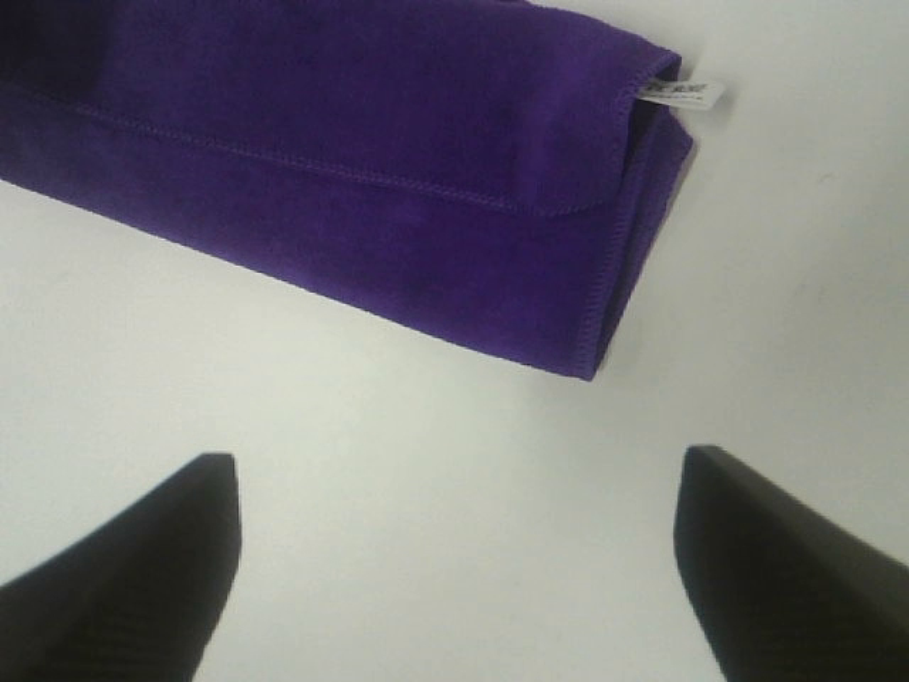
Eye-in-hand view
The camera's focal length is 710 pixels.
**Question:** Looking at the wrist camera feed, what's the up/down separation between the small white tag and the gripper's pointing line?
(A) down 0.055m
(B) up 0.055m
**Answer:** B

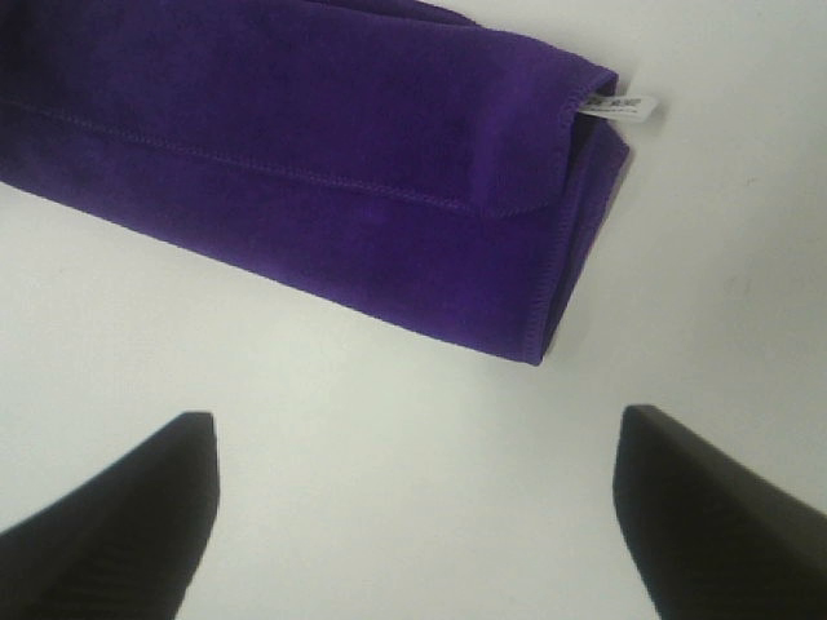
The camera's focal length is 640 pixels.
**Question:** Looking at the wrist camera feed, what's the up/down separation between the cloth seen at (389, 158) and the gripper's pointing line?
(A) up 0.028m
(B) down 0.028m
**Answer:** A

